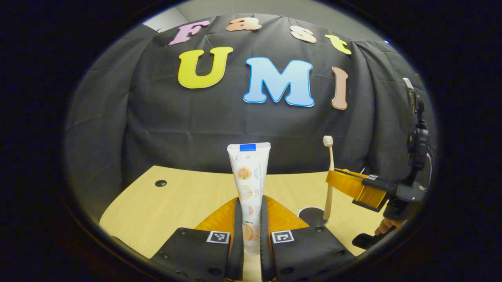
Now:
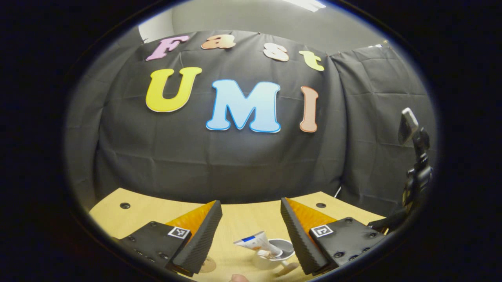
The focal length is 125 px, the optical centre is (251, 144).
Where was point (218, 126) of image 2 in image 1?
[255, 99]
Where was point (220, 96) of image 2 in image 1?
[255, 71]
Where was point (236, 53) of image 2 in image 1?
[264, 34]
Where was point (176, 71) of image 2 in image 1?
[206, 51]
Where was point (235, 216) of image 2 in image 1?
[270, 184]
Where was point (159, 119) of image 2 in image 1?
[193, 95]
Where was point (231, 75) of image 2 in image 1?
[263, 54]
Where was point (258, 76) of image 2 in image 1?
[290, 55]
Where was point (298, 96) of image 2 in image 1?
[329, 75]
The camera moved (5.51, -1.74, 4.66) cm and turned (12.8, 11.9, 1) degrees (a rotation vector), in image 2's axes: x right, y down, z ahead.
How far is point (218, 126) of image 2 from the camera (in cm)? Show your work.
In image 1: (255, 99)
Lens distortion: too large to triangulate
Depth by eye ≈ 64.2 cm
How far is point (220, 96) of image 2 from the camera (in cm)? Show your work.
In image 1: (255, 71)
Lens distortion: too large to triangulate
Depth by eye ≈ 63.2 cm
